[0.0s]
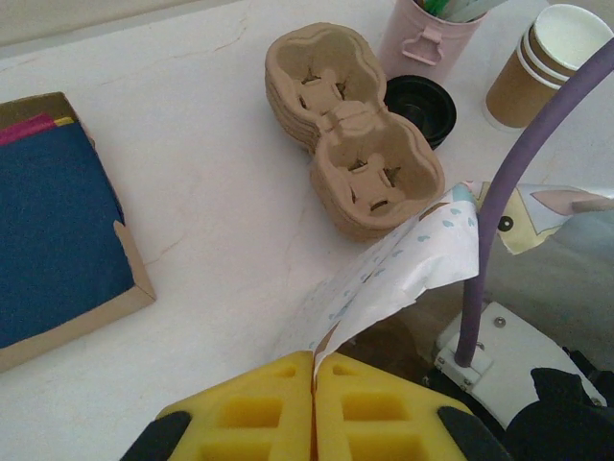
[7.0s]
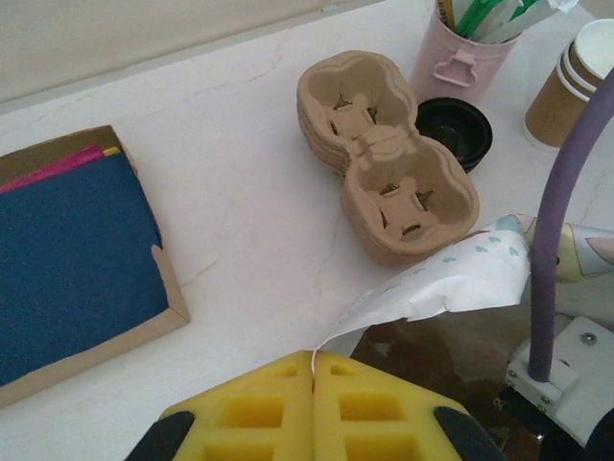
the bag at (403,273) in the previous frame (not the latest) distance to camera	93 mm.
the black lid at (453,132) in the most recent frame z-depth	422 mm.
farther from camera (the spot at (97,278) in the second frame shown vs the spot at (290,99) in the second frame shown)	The spot at (290,99) in the second frame shown.
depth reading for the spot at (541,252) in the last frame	115 mm.
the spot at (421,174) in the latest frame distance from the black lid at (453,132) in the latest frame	98 mm.
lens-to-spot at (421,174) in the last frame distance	363 mm.
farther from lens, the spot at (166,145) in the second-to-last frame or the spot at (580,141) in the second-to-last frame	The spot at (580,141) in the second-to-last frame.
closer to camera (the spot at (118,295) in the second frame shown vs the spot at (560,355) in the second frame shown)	The spot at (560,355) in the second frame shown.
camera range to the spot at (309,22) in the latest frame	536 mm.
